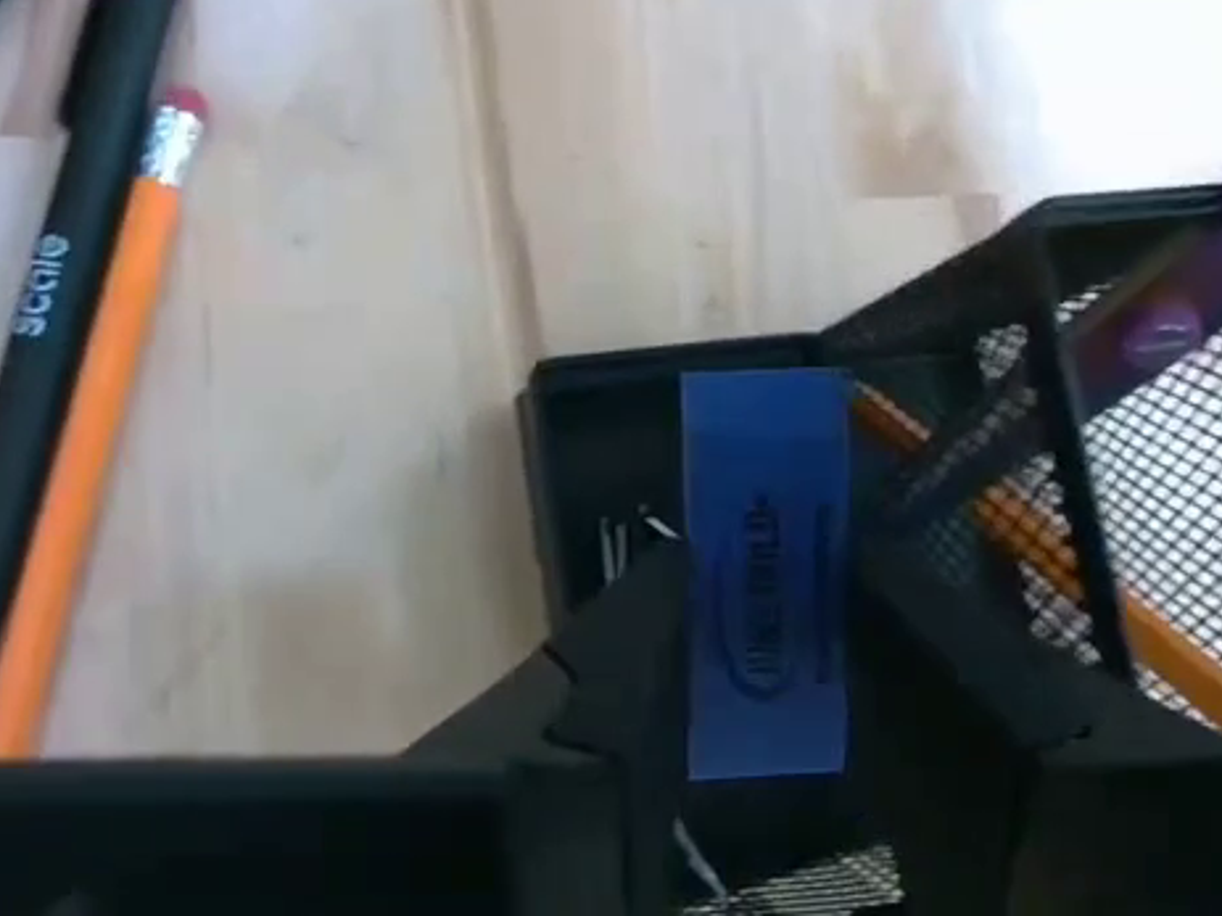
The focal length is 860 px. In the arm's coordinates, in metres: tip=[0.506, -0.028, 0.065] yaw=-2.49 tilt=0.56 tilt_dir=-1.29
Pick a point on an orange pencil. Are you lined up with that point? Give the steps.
Orange pencil: pixel (9, 735)
Where the gripper would land: (784, 586)
Offset right in the picture ≈ -0.115 m
Offset up in the picture ≈ -0.025 m
Picture right, in the arm's axes = (cos(yaw), sin(yaw)) = (cos(-2.49), sin(-2.49)) = (-0.795, -0.606)
Picture up, in the arm's axes = (-sin(yaw), cos(yaw)) = (0.606, -0.795)
Move = offset right * picture right + offset up * picture up = -0.115 * (-0.795, -0.606) + (-0.025) * (0.606, -0.795) = (0.076, 0.090) m
New position = tip + move = (0.506, -0.028) + (0.076, 0.090) = (0.582, 0.062) m
Distance to move = sqrt(0.076^2 + 0.090^2) = 0.118 m
Lined up (within 0.02 m)? 0.118 >= 0.02, so no
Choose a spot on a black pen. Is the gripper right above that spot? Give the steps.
Black pen: pixel (120, 46)
Where the gripper would land: (784, 586)
Offset right in the picture ≈ -0.107 m
Offset up in the picture ≈ 0.097 m
Picture right, in the arm's axes = (cos(yaw), sin(yaw)) = (cos(-2.49), sin(-2.49)) = (-0.795, -0.606)
Picture up, in the arm's axes = (-sin(yaw), cos(yaw)) = (0.606, -0.795)
Move = offset right * picture right + offset up * picture up = -0.107 * (-0.795, -0.606) + 0.097 * (0.606, -0.795) = (0.144, -0.012) m
New position = tip + move = (0.506, -0.028) + (0.144, -0.012) = (0.650, -0.040) m
Distance to move = sqrt(0.144^2 + (-0.012)^2) = 0.144 m
Lined up (within 0.02 m)? 0.144 >= 0.02, so no
